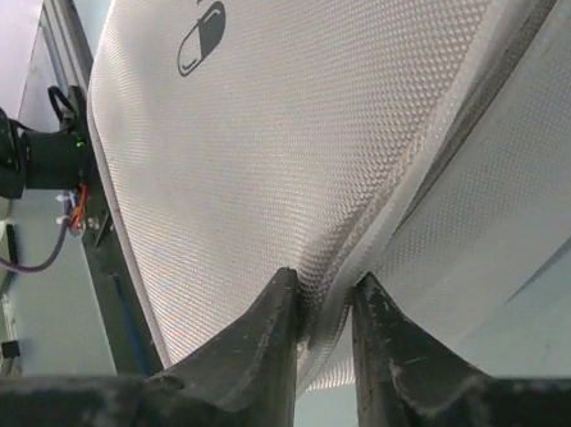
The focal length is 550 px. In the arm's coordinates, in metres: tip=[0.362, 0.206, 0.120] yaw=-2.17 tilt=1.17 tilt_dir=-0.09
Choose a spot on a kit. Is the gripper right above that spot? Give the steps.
Kit: at (319, 73)
Going straight down, the gripper lands at: (527, 267)
Error right in the image ≈ -0.003 m
Error up in the image ≈ 0.057 m
Image right, in the arm's axes = (cos(yaw), sin(yaw)) = (cos(-2.17), sin(-2.17)) = (-0.564, -0.826)
Image up, in the arm's axes = (-sin(yaw), cos(yaw)) = (0.826, -0.564)
Move = error right · image right + error up · image up = -0.003 · (-0.564, -0.826) + 0.057 · (0.826, -0.564) = (0.049, -0.030) m
Target = tip + move = (0.362, 0.206) + (0.049, -0.030) = (0.411, 0.176) m
Length of the move = √(0.049² + (-0.030)²) = 0.057 m
Lined up (within 0.02 m)? 0.057 ≥ 0.02, so no
